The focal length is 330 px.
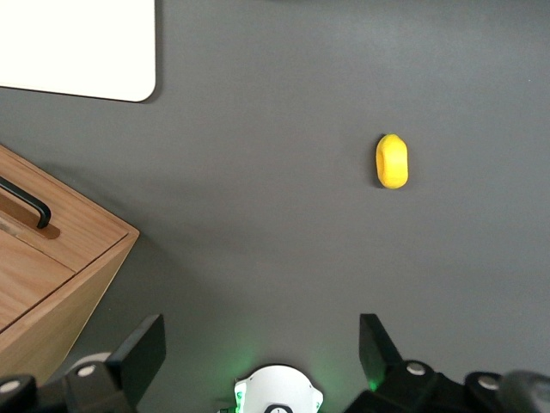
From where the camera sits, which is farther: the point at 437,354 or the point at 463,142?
the point at 437,354

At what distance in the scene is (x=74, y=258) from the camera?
1.464 feet

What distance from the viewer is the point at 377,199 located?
561 millimetres

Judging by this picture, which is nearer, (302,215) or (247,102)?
(247,102)

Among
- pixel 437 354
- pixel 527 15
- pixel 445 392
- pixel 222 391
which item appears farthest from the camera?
pixel 222 391

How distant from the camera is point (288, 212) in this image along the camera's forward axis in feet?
1.885

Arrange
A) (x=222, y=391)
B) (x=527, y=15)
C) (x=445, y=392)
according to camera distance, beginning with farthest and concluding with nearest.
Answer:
(x=222, y=391) > (x=527, y=15) > (x=445, y=392)

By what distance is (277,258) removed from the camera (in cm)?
60.3

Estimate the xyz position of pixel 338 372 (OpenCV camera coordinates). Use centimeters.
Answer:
(12.3, 34.2, 68.2)

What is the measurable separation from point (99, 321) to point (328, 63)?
64.7 cm

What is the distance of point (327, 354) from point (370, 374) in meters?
0.604

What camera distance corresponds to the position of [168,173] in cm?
56.0

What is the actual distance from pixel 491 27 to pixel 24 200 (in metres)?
0.692

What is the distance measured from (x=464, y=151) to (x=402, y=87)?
14.7 centimetres

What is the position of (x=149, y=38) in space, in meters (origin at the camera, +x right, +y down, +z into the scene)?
(-0.195, -0.253, 0.493)

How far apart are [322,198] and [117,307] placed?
45.6 centimetres

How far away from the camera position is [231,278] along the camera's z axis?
0.619m

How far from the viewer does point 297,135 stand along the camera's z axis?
0.532 meters

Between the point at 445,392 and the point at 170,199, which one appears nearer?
the point at 445,392

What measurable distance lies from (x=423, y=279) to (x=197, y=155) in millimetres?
460

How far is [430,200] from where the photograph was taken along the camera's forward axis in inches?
21.96

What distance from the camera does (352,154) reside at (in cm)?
53.8

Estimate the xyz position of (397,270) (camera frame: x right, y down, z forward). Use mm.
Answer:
(216, 116, 602)
